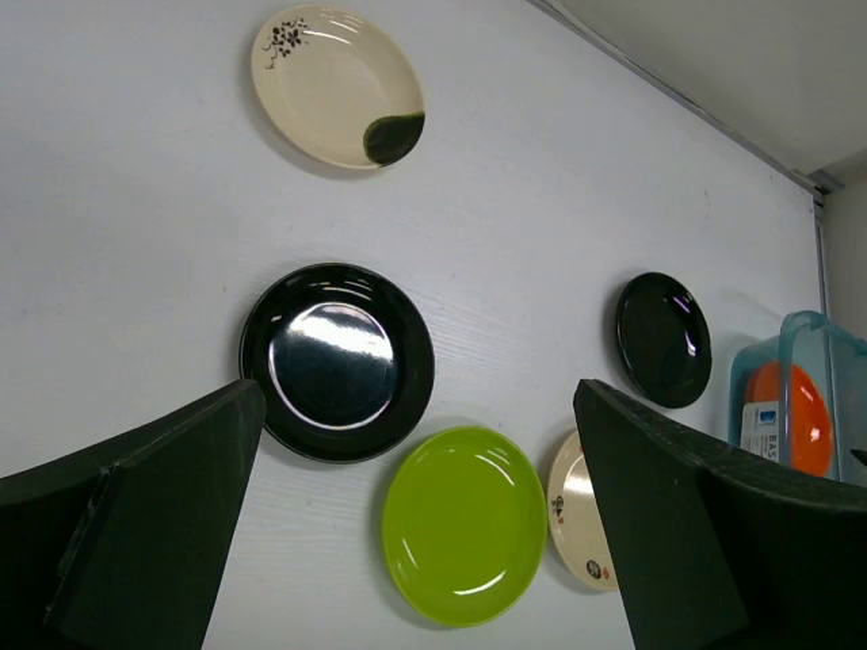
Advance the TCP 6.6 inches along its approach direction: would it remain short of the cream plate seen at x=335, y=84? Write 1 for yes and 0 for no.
1
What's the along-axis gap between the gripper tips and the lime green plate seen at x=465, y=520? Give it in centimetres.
6.9 centimetres
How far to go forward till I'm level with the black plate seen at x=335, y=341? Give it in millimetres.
168 millimetres
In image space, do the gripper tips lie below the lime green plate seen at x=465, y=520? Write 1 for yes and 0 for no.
0
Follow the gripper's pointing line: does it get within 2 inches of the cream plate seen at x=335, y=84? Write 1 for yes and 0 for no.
0
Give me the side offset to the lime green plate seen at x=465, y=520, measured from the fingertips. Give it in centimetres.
right 2.9 centimetres
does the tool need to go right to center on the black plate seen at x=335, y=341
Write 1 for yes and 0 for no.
0
